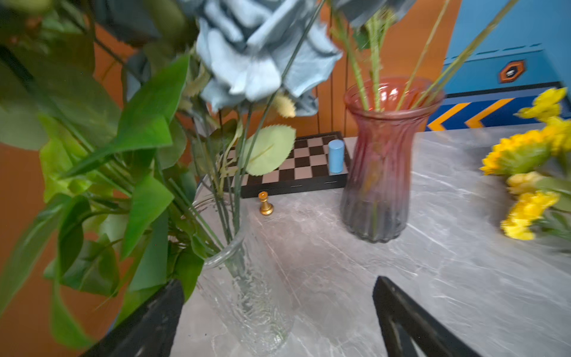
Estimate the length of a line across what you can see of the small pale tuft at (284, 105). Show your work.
True span ~ 1.7 cm
Edge pixels: (274, 99), (295, 113)
Span in pixels = sqrt((295 - 274)**2 + (113 - 99)**2) = 25 px
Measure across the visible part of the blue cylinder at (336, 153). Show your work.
True span ~ 6.7 cm
Edge pixels: (336, 139), (337, 174)
Span in pixels = sqrt((337 - 336)**2 + (174 - 139)**2) = 35 px
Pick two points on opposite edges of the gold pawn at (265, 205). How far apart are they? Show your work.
True span ~ 5.0 cm
Edge pixels: (264, 191), (267, 215)
Span in pixels = sqrt((267 - 264)**2 + (215 - 191)**2) = 24 px
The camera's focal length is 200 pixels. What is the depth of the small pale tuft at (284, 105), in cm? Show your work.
Distance from the camera = focal length * true span / span in pixels = 200 * 1.7 / 25 = 13.6 cm
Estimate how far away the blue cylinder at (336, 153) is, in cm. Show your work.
Distance from the camera = focal length * true span / span in pixels = 200 * 6.7 / 35 = 38.3 cm
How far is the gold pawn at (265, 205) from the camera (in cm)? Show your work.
Distance from the camera = focal length * true span / span in pixels = 200 * 5.0 / 24 = 41.7 cm
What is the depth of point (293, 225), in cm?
38.3
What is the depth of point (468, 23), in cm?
39.3
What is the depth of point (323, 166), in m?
0.430
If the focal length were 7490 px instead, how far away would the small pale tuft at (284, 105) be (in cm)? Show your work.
Distance from the camera = focal length * true span / span in pixels = 7490 * 1.7 / 25 = 509.3 cm
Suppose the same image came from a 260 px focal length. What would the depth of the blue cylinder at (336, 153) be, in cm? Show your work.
Distance from the camera = focal length * true span / span in pixels = 260 * 6.7 / 35 = 49.8 cm
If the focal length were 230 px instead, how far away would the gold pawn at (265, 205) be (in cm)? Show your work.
Distance from the camera = focal length * true span / span in pixels = 230 * 5.0 / 24 = 47.9 cm
